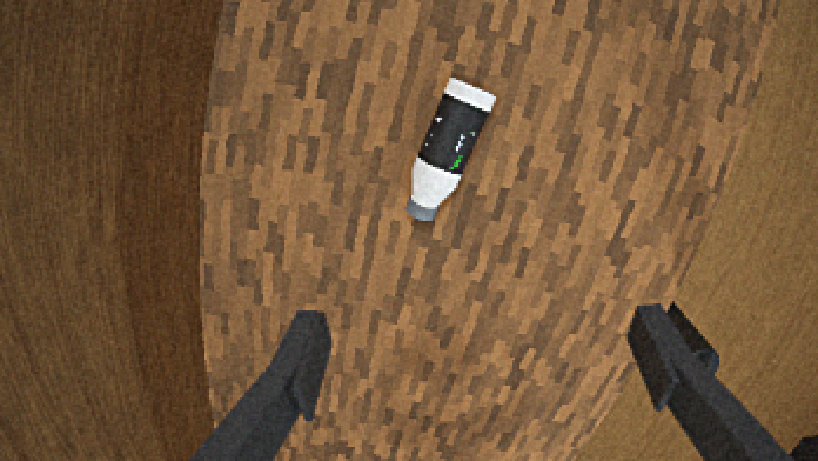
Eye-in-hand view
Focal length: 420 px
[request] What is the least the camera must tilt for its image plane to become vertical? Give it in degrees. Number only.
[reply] 68
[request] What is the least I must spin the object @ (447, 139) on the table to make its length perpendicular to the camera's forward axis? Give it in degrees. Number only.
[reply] 69
